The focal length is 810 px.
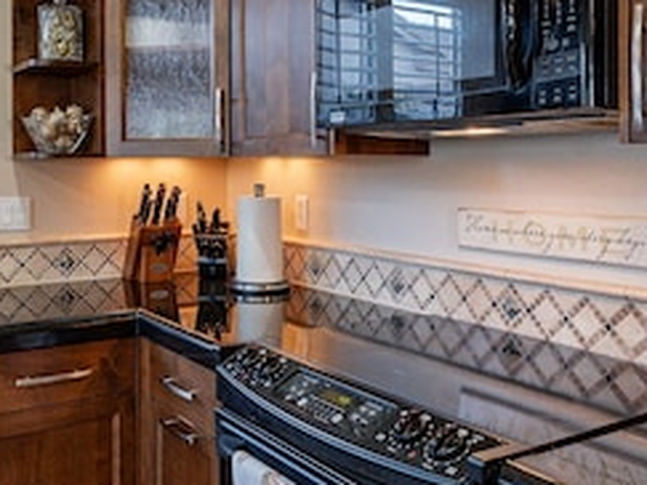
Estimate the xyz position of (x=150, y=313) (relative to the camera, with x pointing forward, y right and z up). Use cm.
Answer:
(221, -48, -19)

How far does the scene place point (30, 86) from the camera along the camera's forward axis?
264 centimetres

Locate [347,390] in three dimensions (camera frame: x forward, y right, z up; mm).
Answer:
(1530, 40, -265)

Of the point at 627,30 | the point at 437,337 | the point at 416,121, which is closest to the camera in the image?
the point at 627,30

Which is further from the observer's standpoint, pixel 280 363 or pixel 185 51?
pixel 185 51

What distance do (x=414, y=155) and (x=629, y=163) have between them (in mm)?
607

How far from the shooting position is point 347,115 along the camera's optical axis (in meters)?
1.84

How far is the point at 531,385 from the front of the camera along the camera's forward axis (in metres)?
1.58

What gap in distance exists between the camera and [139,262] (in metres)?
2.71

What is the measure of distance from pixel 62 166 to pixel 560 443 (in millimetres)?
2003

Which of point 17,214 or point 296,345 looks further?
point 17,214

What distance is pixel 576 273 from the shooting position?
1.84 m

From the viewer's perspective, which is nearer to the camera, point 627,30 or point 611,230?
point 627,30

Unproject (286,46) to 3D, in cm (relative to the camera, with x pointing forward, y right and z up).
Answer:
(215, -10, 53)

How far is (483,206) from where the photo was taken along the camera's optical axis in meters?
2.04

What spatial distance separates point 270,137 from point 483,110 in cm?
87

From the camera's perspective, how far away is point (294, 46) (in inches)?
83.3

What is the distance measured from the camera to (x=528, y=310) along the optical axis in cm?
193

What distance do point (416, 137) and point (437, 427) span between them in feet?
3.21

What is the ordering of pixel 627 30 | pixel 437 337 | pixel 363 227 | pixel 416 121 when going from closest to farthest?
pixel 627 30 < pixel 416 121 < pixel 437 337 < pixel 363 227

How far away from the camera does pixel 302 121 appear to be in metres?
2.11

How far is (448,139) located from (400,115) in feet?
1.52

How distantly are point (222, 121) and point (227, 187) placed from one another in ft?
2.11
